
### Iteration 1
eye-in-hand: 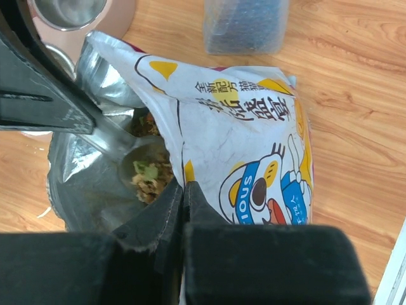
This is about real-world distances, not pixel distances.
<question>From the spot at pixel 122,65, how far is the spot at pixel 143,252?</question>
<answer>15.0 centimetres</answer>

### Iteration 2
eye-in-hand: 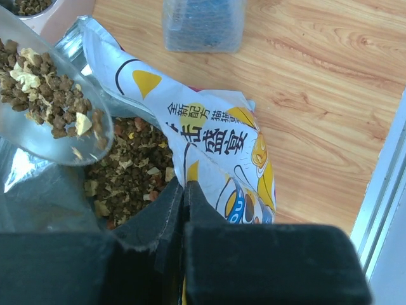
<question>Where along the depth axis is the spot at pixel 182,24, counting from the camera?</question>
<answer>33.2 centimetres</answer>
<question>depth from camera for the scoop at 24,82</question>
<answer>17.0 centimetres</answer>
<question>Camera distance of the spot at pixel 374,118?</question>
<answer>42.5 centimetres</answer>
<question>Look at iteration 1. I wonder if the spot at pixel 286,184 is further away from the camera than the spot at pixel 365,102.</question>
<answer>no</answer>

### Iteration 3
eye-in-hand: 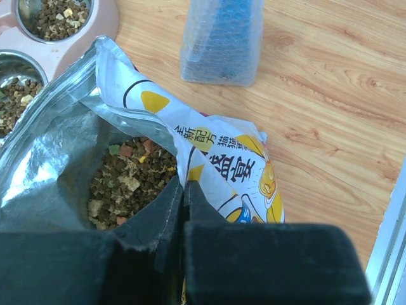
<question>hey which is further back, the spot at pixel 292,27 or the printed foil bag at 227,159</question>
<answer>the spot at pixel 292,27</answer>
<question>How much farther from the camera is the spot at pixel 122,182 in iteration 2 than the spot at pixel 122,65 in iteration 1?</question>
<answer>10.9 centimetres</answer>

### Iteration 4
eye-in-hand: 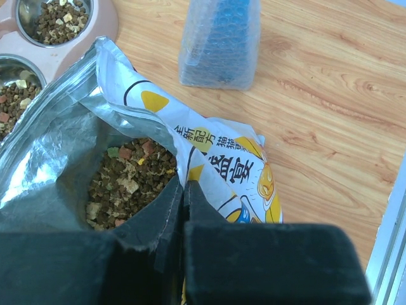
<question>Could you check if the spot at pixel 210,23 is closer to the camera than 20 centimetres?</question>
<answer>no</answer>

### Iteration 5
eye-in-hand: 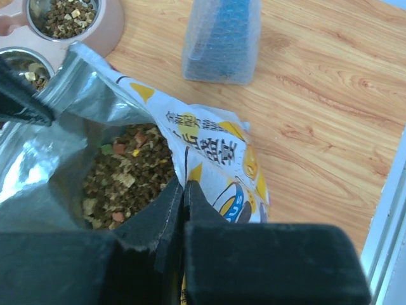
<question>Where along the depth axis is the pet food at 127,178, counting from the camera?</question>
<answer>29.5 centimetres</answer>
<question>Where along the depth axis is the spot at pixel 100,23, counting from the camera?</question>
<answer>41.0 centimetres</answer>
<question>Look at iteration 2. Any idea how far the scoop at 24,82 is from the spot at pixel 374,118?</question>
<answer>45.9 centimetres</answer>
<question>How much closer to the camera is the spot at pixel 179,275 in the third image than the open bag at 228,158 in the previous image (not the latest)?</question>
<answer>16.6 centimetres</answer>
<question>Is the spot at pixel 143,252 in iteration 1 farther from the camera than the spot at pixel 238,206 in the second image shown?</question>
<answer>no</answer>
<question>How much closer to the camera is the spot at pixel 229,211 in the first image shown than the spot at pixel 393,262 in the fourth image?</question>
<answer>28.1 centimetres</answer>
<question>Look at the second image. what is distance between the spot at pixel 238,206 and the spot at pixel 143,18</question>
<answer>35.6 centimetres</answer>
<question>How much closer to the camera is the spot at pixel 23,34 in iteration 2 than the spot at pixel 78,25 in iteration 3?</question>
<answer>23.9 centimetres</answer>
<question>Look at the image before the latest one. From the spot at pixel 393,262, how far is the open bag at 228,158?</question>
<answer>41.8 centimetres</answer>
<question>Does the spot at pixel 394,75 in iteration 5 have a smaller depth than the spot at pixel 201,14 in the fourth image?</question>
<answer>no</answer>
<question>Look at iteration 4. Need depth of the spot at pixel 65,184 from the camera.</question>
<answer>22.7 centimetres</answer>
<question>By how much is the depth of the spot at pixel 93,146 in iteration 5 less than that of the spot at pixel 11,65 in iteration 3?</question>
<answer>14.1 centimetres</answer>
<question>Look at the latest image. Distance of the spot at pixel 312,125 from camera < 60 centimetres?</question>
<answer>yes</answer>
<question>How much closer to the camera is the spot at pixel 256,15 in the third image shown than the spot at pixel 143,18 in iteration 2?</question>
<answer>14.4 centimetres</answer>
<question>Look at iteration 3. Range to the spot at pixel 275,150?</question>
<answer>42.4 centimetres</answer>
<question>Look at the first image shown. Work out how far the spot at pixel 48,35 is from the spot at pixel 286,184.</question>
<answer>38.3 centimetres</answer>
